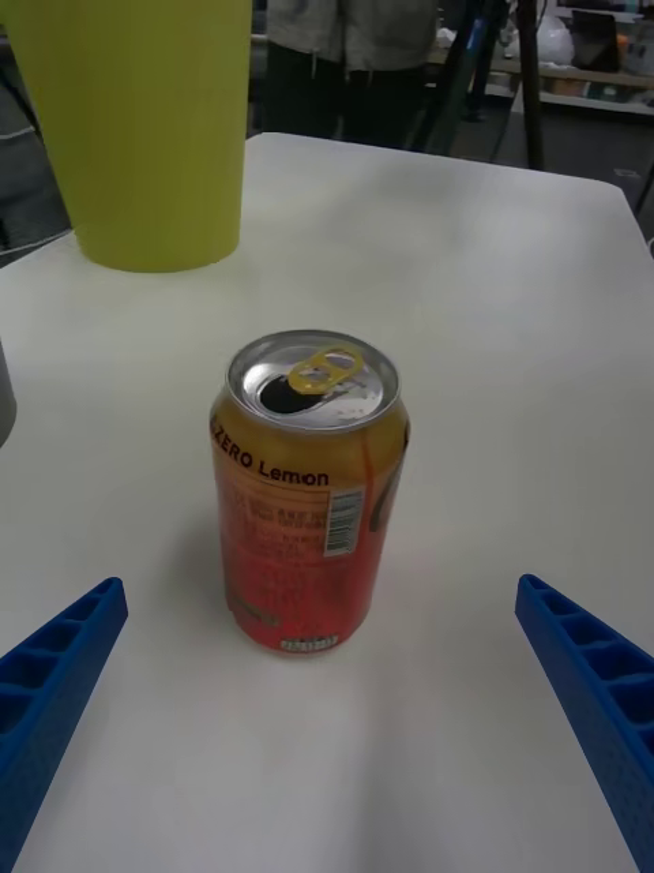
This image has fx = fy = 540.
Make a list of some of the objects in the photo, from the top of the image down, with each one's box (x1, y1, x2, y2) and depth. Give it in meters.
1. yellow-green bucket: [0, 0, 252, 271], 0.405 m
2. black tripod: [411, 0, 544, 169], 1.273 m

